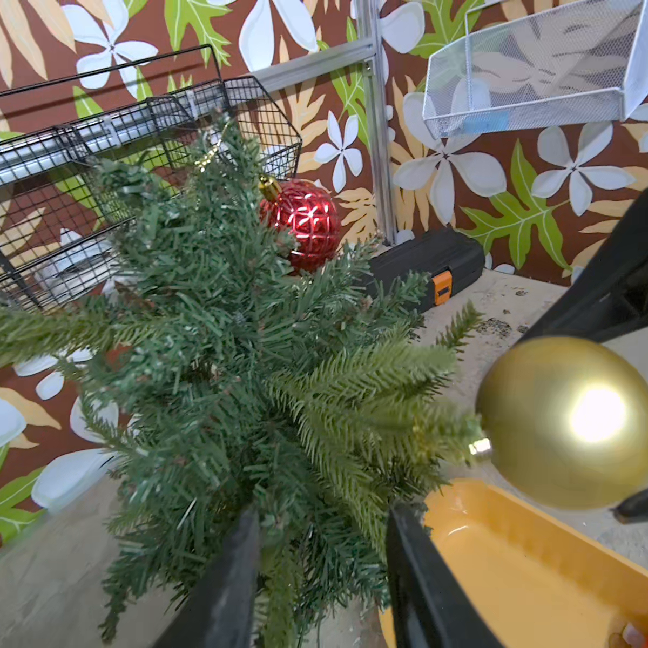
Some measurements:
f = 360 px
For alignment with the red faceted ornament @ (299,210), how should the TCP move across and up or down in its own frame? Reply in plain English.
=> To center the red faceted ornament @ (299,210) on the tool axis, the gripper moves 1.4 cm left and 4.8 cm up.
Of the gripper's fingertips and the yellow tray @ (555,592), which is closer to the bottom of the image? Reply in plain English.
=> The yellow tray @ (555,592) is nearer the bottom of the image than the gripper's fingertips.
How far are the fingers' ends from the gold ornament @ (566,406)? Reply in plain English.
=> Close to 8.5 cm.
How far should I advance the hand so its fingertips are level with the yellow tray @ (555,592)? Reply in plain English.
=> Around 12.7 cm to go.
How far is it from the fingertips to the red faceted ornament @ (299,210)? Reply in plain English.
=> Around 15.5 cm to the red faceted ornament @ (299,210).
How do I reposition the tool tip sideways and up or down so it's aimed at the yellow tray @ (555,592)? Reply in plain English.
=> Go 21.0 cm right and 26.7 cm down.
